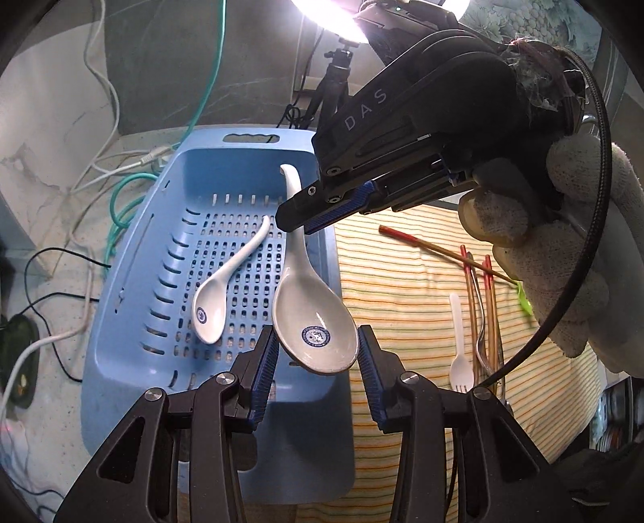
### depth of the large white ceramic spoon seen at [314, 322]
Answer in cm.
approximately 12.2 cm

### Say whether the small white spoon seen at [212, 305] is located less than 50 cm from the camera that shot this.
yes

### Now find how far the small white spoon seen at [212, 305] is from the striped cloth seen at [402, 306]. Answer in cm.
approximately 17.6 cm

### how far is it pixel [346, 406] to pixel [205, 119]
Answer in cm.
approximately 46.2 cm

### is the camera less than 10 cm away from the white plastic fork seen at [458, 354]
no

### does the striped cloth seen at [402, 306] sit closer to the lens than the blue perforated basket seen at [133, 290] does
no

### How far from the large white ceramic spoon seen at [314, 322] is the white plastic fork seen at [458, 354] in cm?
approximately 16.7 cm

### How much more distant from the viewpoint is pixel [227, 99] than pixel [142, 274] in cm?
approximately 14.7 cm

